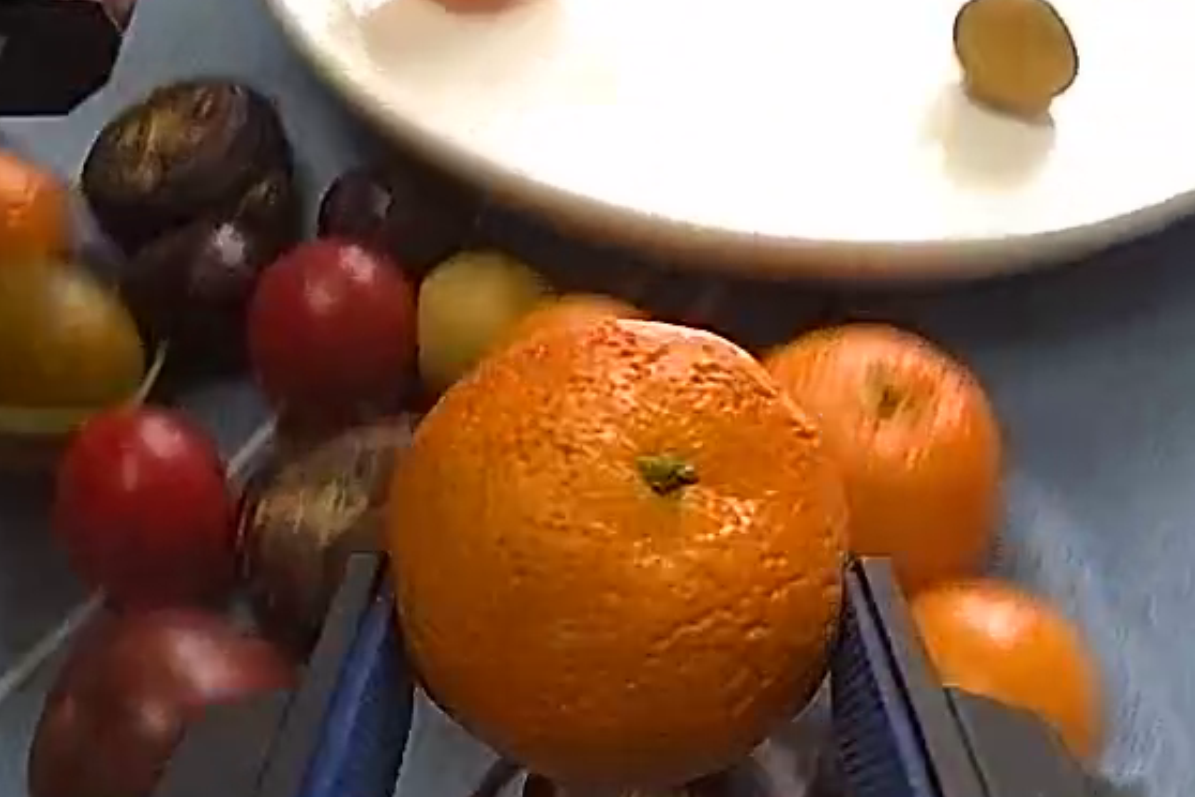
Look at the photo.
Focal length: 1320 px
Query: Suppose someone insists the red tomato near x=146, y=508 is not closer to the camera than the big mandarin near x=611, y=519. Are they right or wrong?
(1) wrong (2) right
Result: 2
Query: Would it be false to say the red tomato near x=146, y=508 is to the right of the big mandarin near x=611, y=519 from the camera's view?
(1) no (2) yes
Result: 2
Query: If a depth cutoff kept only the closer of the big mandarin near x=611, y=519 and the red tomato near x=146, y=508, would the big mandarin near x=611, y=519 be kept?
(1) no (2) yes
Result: 2
